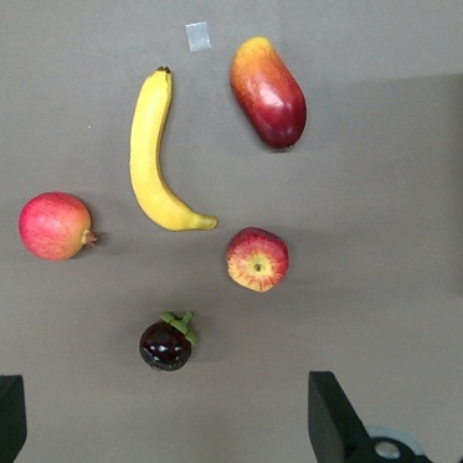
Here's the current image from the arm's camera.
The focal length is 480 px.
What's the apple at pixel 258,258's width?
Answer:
6.7 cm.
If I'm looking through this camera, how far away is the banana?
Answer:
54.0 cm.
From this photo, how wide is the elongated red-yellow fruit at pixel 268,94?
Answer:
6.1 cm.
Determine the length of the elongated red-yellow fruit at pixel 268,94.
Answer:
11.4 cm.
